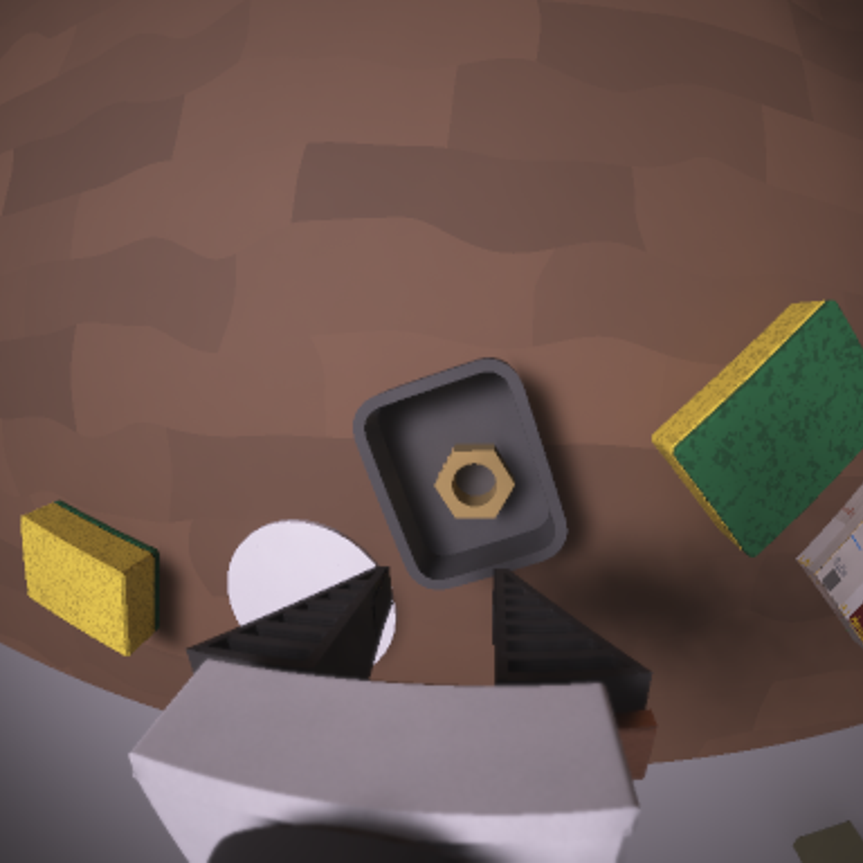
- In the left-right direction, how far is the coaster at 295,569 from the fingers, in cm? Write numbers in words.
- Left nine centimetres.
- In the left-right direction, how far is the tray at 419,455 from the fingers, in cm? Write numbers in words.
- Left two centimetres.
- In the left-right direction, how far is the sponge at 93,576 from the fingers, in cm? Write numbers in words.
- Left twenty-two centimetres.
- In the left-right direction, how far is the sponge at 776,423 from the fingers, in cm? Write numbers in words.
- Right fifteen centimetres.
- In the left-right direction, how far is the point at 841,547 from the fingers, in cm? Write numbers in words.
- Right twenty-one centimetres.
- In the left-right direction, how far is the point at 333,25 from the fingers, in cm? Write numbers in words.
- Left seven centimetres.
